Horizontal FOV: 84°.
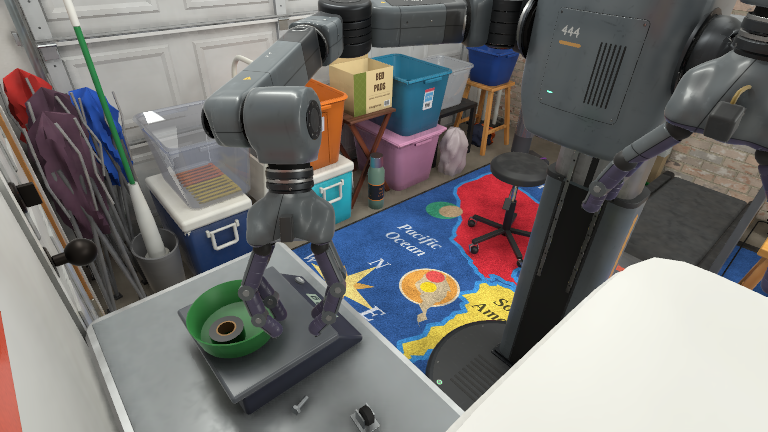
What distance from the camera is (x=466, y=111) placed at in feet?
13.696

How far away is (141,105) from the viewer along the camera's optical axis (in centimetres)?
223.1

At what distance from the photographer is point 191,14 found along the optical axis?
219.7 centimetres

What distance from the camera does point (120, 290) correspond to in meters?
2.147

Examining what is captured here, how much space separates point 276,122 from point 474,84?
3131 millimetres

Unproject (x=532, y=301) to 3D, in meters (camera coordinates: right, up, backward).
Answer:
(0.469, -0.270, -1.340)

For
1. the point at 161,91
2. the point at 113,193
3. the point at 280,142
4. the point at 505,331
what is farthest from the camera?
the point at 161,91

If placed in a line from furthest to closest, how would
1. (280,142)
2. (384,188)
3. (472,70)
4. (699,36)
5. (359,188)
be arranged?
(472,70), (384,188), (359,188), (699,36), (280,142)

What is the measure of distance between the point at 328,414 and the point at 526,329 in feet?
3.085

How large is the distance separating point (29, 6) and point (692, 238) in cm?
341.0

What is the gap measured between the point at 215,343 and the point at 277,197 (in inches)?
11.17

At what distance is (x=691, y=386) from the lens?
8.45 inches

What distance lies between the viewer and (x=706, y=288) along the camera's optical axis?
0.274m

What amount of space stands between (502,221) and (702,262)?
105.6 centimetres

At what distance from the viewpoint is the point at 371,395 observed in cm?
67.8

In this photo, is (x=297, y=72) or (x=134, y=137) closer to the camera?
(x=297, y=72)

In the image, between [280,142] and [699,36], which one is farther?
[699,36]

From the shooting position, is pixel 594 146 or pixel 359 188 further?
pixel 359 188

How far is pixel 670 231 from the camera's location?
2.428m

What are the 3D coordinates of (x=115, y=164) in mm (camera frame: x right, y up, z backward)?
(-1303, 250, -2057)

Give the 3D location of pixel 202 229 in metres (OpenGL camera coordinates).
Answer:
(-0.875, -0.065, -2.045)

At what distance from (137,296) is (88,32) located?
1.264 m

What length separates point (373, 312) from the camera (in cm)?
206.3
